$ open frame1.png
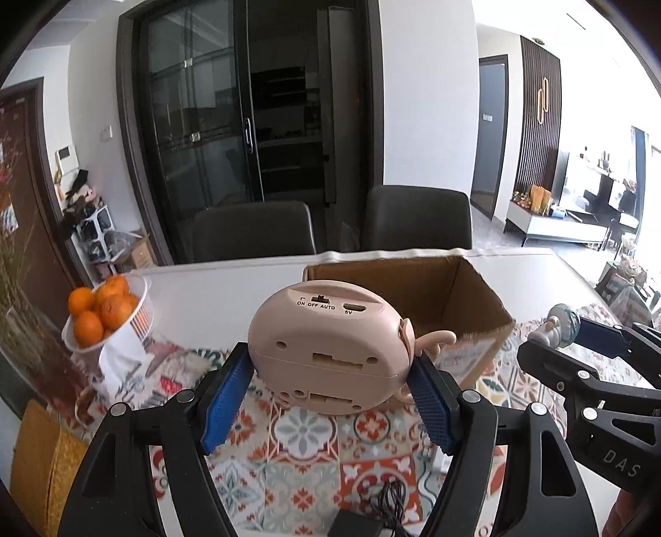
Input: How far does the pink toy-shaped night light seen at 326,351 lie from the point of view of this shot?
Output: 8.6 cm.
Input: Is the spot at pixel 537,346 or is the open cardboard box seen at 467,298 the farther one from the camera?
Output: The open cardboard box seen at 467,298.
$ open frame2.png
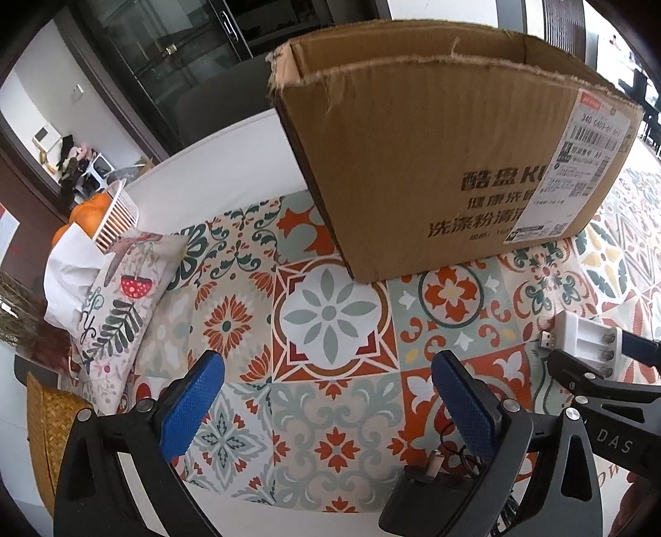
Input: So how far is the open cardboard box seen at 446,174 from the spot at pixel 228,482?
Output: 25.0 cm.
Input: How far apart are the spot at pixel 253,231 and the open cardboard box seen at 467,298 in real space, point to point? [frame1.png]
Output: 56.1 cm.
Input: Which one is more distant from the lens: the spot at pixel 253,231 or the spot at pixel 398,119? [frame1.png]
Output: The spot at pixel 398,119.
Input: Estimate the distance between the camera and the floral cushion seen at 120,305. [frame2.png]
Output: 19.9 cm.
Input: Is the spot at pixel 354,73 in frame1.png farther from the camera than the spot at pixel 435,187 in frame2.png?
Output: Yes.
